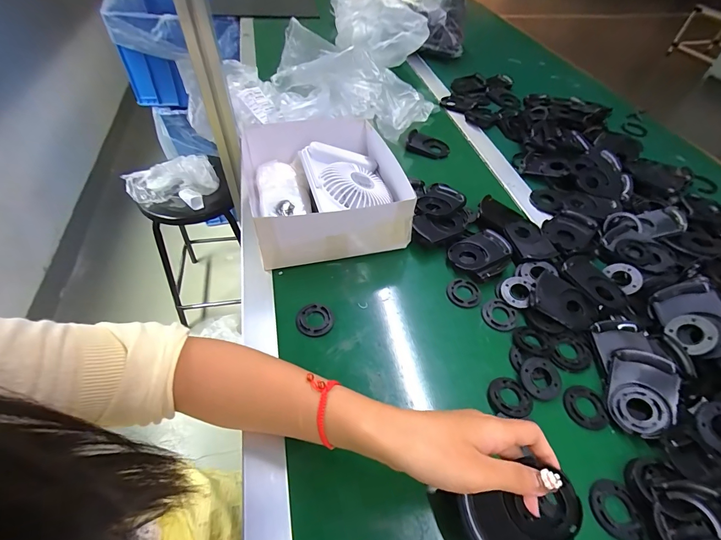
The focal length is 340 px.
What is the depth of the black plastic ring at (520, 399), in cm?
36.0
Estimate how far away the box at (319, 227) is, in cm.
50.9
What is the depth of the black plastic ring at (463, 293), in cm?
44.6
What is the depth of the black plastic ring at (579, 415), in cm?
36.2
